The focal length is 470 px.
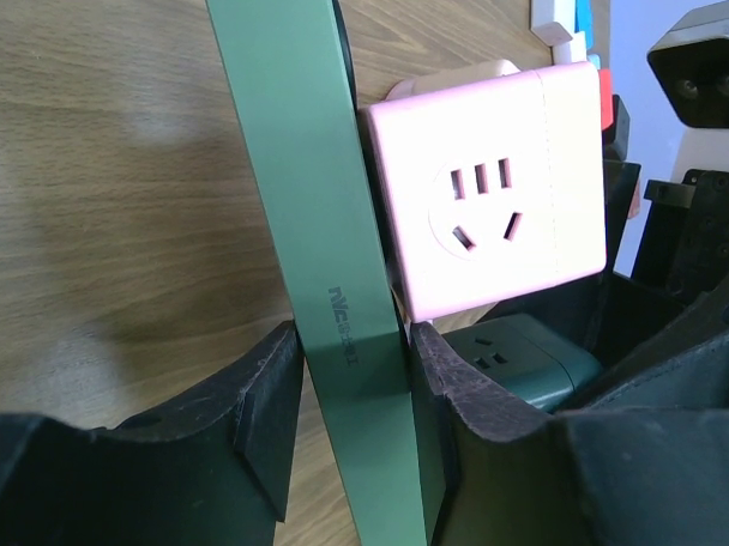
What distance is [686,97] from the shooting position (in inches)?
7.73

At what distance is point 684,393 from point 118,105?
21.9cm

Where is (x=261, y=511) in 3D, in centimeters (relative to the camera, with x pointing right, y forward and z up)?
(-2.1, 9.6, -5.0)

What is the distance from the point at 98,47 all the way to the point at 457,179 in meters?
0.143

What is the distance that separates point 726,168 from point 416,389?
0.161 meters

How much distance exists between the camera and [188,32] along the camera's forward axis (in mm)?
196

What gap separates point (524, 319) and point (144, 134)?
16.6 cm

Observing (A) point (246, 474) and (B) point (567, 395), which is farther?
(B) point (567, 395)

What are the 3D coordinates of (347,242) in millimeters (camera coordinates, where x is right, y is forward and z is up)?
(-4, 123, 8)

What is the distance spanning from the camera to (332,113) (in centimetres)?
11.3

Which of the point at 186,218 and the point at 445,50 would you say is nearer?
the point at 186,218

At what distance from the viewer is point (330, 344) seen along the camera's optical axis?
132 millimetres

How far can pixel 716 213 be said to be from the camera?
0.171 meters

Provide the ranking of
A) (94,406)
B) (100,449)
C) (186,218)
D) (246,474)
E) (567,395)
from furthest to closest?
(186,218)
(94,406)
(567,395)
(246,474)
(100,449)

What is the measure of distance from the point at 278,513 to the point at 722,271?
17.3 centimetres

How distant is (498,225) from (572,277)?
2.8cm

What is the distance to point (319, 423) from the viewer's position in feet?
0.866

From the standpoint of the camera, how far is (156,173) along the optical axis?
0.189 m

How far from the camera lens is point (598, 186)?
0.123 meters

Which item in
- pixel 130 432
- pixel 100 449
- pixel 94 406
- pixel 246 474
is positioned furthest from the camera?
pixel 94 406

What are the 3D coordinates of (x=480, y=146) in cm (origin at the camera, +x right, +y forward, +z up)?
(2.9, 11.6, 3.1)

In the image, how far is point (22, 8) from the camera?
154mm

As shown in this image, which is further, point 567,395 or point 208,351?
point 208,351
